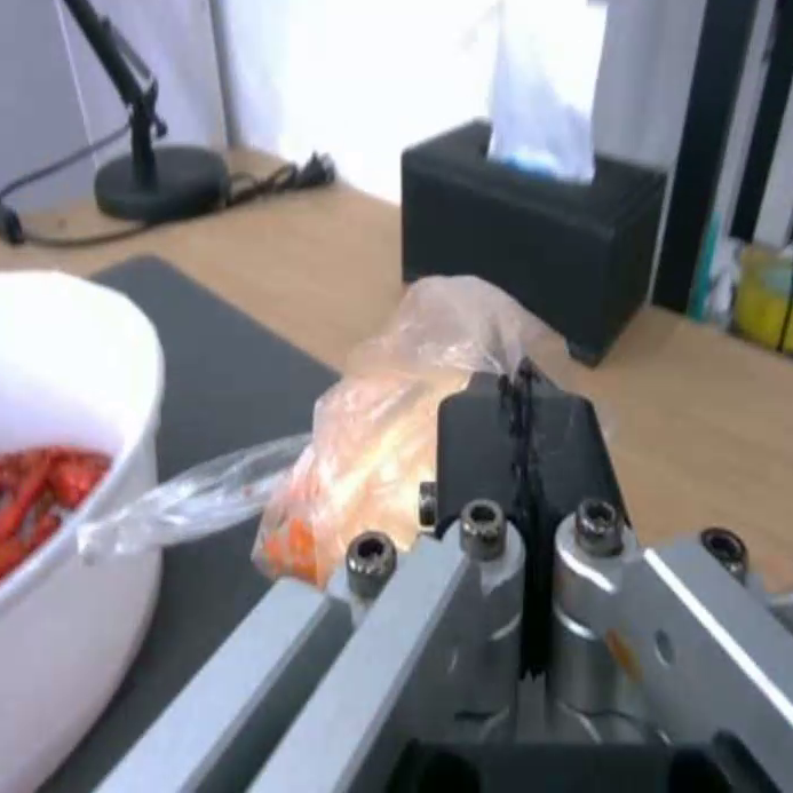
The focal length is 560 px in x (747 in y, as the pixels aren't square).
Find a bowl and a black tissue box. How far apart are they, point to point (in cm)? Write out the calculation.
Bowl: at (21, 359), depth: about 32.2 cm
Black tissue box: at (570, 247), depth: about 42.5 cm
Gap in the image plane: about 34.8 cm
Depth gap = 42.5 - 32.2 = 10.3 cm
Total distance = sqrt(gap in the image plane^2 + depth gap^2) = sqrt(34.8^2 + 10.3^2) = 36.3 cm
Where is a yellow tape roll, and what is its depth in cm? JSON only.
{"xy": [764, 274], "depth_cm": 76.3}
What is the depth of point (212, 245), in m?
0.585
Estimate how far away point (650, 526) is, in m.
0.333
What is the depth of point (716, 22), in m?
0.540
